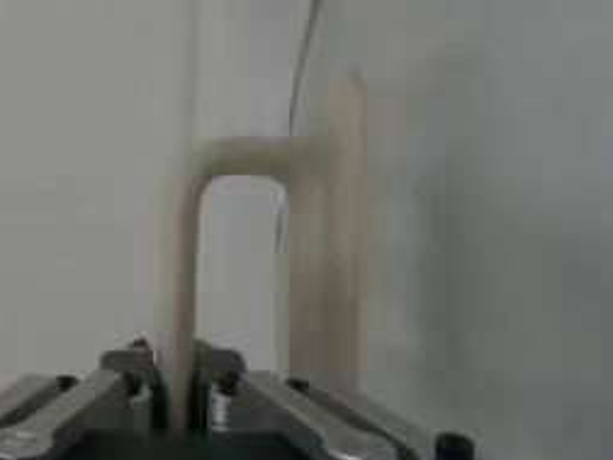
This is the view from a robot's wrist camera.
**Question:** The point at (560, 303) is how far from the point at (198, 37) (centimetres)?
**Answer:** About 40.1 centimetres

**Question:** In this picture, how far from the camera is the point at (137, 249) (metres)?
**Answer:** About 0.570 metres

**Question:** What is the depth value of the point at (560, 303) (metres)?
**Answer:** About 0.194 metres

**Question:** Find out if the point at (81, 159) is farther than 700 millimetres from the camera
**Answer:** No

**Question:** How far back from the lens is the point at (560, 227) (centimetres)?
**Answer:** About 19.3 centimetres

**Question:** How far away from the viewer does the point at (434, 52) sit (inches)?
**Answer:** About 9.4 inches

